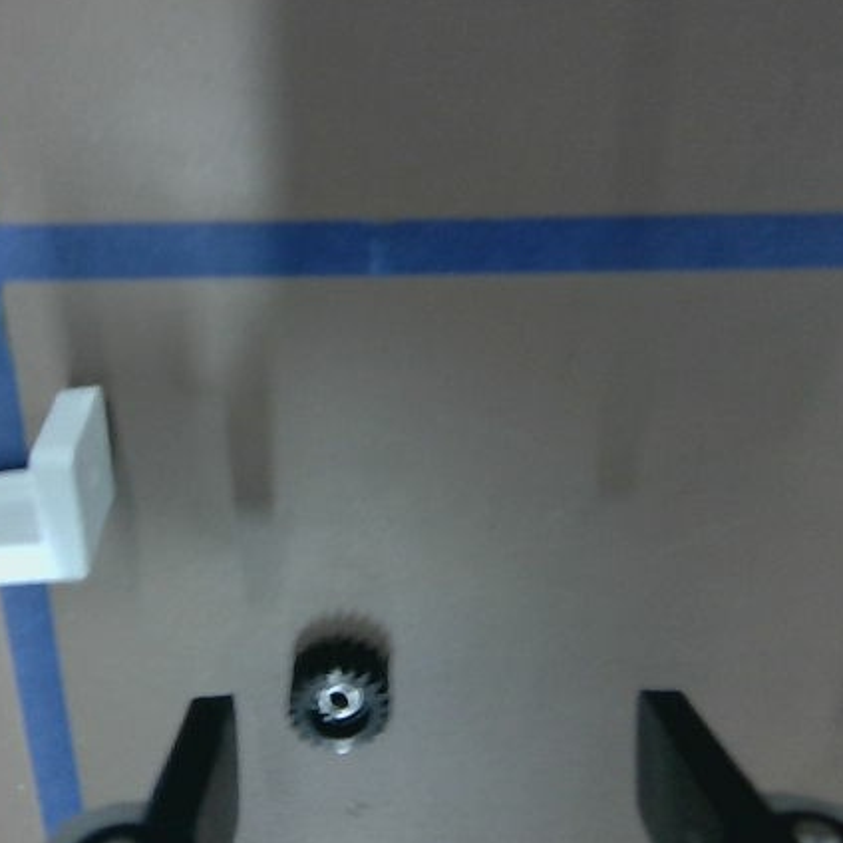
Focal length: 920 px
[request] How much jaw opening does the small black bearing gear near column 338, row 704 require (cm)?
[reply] 2.0 centimetres
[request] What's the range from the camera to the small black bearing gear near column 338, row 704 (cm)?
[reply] 19.3 centimetres
